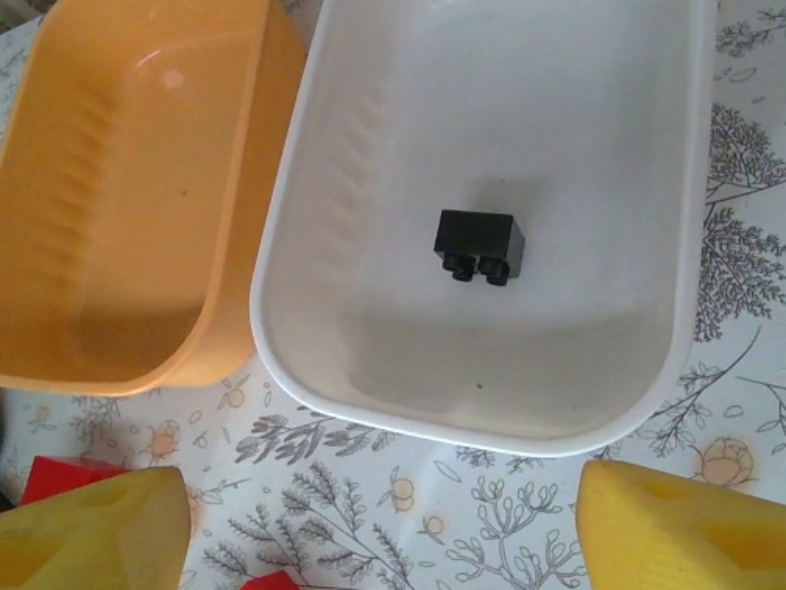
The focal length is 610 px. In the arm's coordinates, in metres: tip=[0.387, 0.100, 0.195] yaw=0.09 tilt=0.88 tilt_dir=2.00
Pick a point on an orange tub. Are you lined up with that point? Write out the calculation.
Orange tub: at (106, 283)
Going straight down, the gripper lands at: (541, 498)
Gap right in the picture ~ -0.239 m
Gap up in the picture ~ 0.123 m
Picture right, in the arm's axes = (cos(yaw), sin(yaw)) = (cos(0.09), sin(0.09)) = (0.996, 0.090)
Picture up, in the arm's axes = (-sin(yaw), cos(yaw)) = (-0.090, 0.996)
Move = gap right * picture right + gap up * picture up = -0.239 * (0.996, 0.090) + 0.123 * (-0.090, 0.996) = (-0.249, 0.101) m
New position = tip + move = (0.387, 0.100) + (-0.249, 0.101) = (0.138, 0.201) m
Distance to move = sqrt((-0.249)**2 + 0.101**2) = 0.269 m
Lined up (within 0.02 m)? 0.269 >= 0.02, so no
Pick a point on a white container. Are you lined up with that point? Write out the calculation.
White container: at (512, 53)
Going straight down, the gripper lands at: (541, 498)
Gap right in the picture ~ 0.010 m, ignoring height (the point only appears left of the landing spot because of the viewpoint)
Gap up in the picture ~ 0.212 m
Picture right, in the arm's axes = (cos(yaw), sin(yaw)) = (cos(0.09), sin(0.09)) = (0.996, 0.090)
Picture up, in the arm's axes = (-sin(yaw), cos(yaw)) = (-0.090, 0.996)
Move = gap right * picture right + gap up * picture up = 0.010 * (0.996, 0.090) + 0.212 * (-0.090, 0.996) = (-0.009, 0.212) m
New position = tip + move = (0.387, 0.100) + (-0.009, 0.212) = (0.378, 0.312) m
Distance to move = sqrt((-0.009)**2 + 0.212**2) = 0.212 m
Lined up (within 0.02 m)? 0.212 >= 0.02, so no
